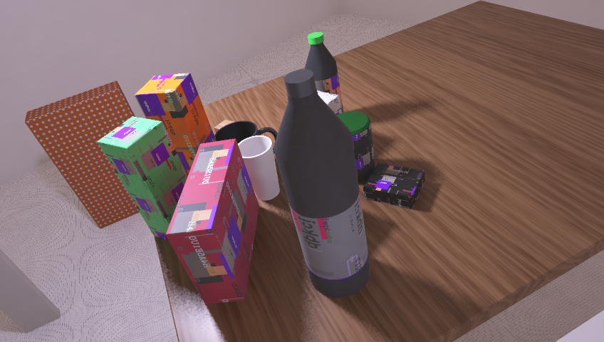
[request] Now determine: the surface at (x=356, y=258) or the box seen at (x=177, y=113), which is farther from the camera?
[reply] The more distant is the box seen at (x=177, y=113).
[request] Now determine: the surface at (x=313, y=35) or the bottle seen at (x=322, y=189), which is farther from the camera?
[reply] The more distant is the surface at (x=313, y=35).
[request] Now determine: the cup seen at (x=261, y=166) or the surface at (x=543, y=284), which is farther from the camera?
[reply] The more distant is the cup seen at (x=261, y=166).
[request] Now determine: the surface at (x=48, y=315) or the surface at (x=254, y=273), which is farther from the camera?
[reply] The more distant is the surface at (x=48, y=315).
[request] Now determine: the surface at (x=88, y=142) or the surface at (x=404, y=168), which is farther from the camera?
[reply] The more distant is the surface at (x=88, y=142).
[request] what is distance between the bottle seen at (x=322, y=189) and the box seen at (x=177, y=113)
[reply] Looks like 419 millimetres.
